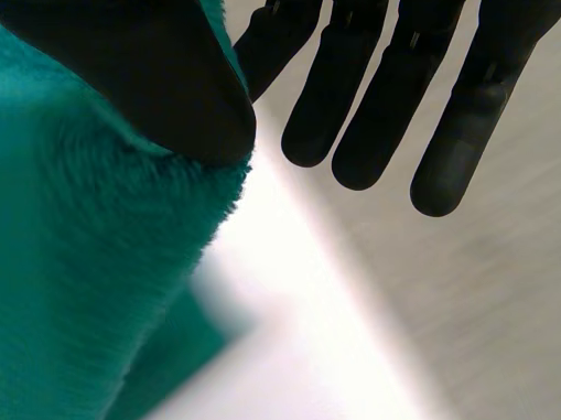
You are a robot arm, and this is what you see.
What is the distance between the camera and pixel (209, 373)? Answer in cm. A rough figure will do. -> approx. 27 centimeters
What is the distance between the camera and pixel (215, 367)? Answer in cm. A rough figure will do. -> approx. 27 centimeters
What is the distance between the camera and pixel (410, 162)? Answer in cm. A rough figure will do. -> approx. 58 centimeters
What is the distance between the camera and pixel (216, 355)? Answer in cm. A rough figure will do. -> approx. 28 centimeters
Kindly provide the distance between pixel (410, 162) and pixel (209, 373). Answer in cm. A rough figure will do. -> approx. 41 centimeters
